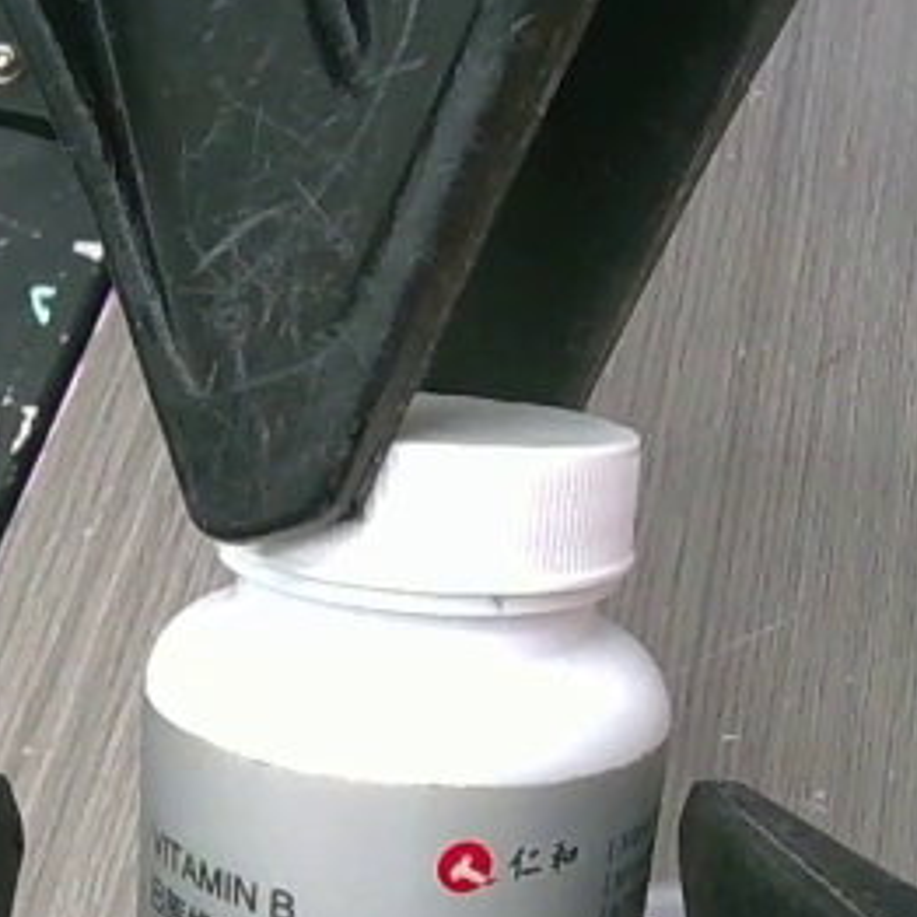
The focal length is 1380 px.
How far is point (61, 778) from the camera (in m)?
0.301
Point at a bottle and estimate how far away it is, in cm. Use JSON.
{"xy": [400, 733], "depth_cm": 11.0}
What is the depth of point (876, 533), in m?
0.324
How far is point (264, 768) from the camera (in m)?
0.112
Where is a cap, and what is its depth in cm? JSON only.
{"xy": [502, 498], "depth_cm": 10.9}
